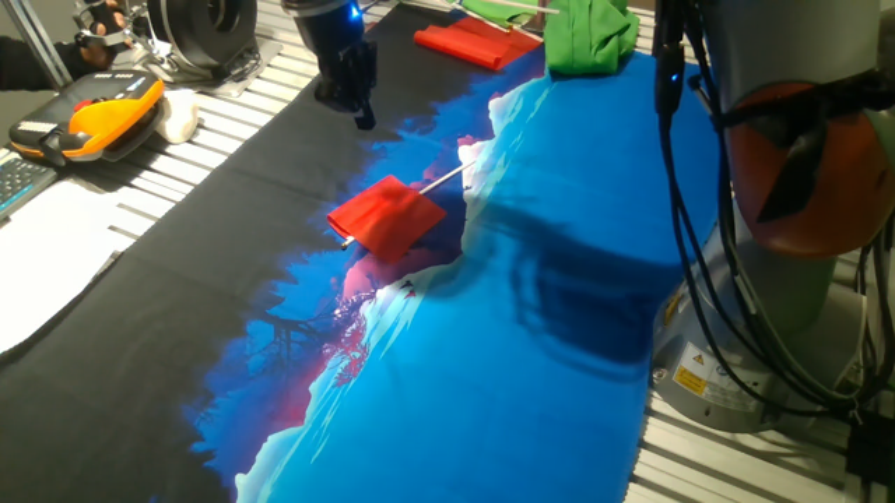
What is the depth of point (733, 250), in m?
0.672
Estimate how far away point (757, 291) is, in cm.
65.2
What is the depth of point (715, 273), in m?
0.680
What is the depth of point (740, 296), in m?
0.658
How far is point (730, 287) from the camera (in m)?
0.665
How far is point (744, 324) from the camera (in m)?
0.656
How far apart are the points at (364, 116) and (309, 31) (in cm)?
13.5
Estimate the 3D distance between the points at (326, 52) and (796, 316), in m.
0.568
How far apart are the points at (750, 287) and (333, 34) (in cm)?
51.6
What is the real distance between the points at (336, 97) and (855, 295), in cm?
59.4
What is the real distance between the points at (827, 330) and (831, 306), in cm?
2.5
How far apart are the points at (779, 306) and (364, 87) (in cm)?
53.0
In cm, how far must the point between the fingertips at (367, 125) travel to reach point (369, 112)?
1.9
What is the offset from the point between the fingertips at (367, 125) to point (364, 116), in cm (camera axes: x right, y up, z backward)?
0.0, 0.6, 2.5
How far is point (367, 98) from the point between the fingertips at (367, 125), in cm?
3.7
